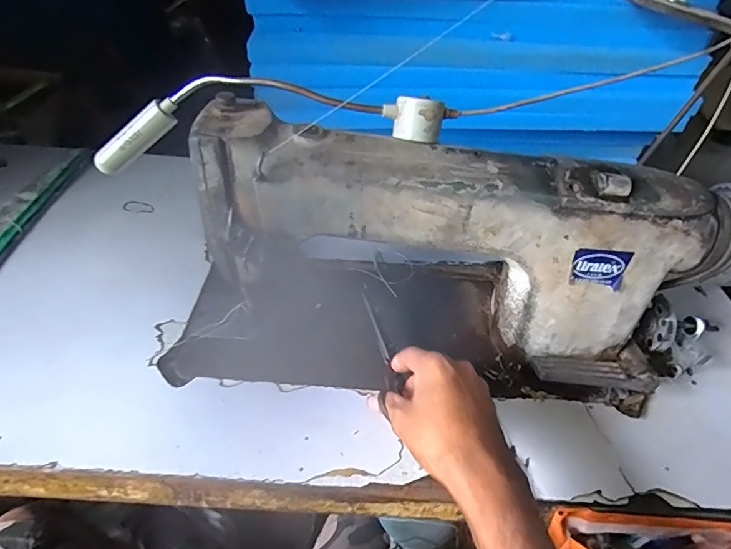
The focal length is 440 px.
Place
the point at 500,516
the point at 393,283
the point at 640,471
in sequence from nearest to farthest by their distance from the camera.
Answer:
the point at 500,516
the point at 640,471
the point at 393,283

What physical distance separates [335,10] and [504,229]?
1.535 feet

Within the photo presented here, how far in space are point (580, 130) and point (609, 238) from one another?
41.3 cm

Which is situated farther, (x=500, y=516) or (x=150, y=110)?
(x=150, y=110)

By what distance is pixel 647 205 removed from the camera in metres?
0.35

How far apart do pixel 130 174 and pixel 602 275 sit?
2.139 ft

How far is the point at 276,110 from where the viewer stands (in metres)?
0.36

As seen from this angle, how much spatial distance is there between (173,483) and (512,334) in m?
0.35

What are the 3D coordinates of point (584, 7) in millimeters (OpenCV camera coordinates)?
(309, -377, 623)

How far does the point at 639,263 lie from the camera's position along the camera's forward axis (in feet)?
1.25

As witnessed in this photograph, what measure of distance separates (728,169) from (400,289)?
2.39m

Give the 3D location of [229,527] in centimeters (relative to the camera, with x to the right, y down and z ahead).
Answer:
(-29.2, 54.5, 95.0)

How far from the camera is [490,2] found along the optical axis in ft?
2.05

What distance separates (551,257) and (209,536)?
0.94 metres

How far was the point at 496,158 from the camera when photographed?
358 mm

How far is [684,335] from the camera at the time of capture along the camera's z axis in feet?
1.58

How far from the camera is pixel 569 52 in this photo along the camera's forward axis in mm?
644

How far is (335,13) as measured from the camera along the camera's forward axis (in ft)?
2.10

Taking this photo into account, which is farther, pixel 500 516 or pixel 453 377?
pixel 453 377

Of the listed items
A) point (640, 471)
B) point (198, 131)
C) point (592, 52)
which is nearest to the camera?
point (198, 131)

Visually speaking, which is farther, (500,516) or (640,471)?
(640,471)

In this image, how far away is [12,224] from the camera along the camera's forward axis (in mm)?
584

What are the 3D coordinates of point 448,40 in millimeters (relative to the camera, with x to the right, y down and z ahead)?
(121, -341, 644)
